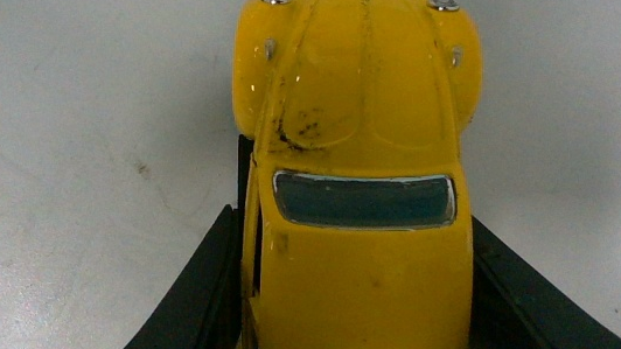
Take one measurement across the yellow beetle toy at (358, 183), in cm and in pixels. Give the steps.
Actual span ≈ 3.6 cm
Opposite edges: (248, 183), (465, 183)
Span in pixels = 465 − 248 = 217 px
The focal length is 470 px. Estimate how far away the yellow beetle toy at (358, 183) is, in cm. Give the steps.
Depth = focal length × actual span ÷ span in pixels = 470 × 3.6 ÷ 217 = 7.8 cm
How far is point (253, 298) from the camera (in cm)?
7.3
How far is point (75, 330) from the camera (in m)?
0.107
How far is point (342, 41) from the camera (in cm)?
7.8
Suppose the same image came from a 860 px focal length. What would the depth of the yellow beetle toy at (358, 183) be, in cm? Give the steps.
Depth = focal length × actual span ÷ span in pixels = 860 × 3.6 ÷ 217 = 14.3 cm
